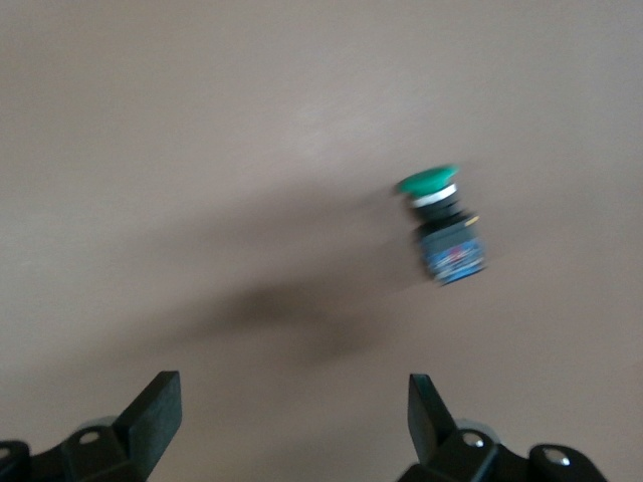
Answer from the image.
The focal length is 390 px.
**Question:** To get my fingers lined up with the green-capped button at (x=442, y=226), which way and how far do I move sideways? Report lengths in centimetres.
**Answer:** Right by 9.5 cm.

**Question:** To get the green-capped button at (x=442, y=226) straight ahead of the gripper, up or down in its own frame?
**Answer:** Up.

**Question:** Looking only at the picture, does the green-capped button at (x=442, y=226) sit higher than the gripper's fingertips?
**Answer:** Yes.

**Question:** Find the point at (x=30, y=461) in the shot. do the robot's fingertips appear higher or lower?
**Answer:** Higher.

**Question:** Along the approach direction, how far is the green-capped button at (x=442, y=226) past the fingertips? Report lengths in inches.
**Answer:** 4.5 in.

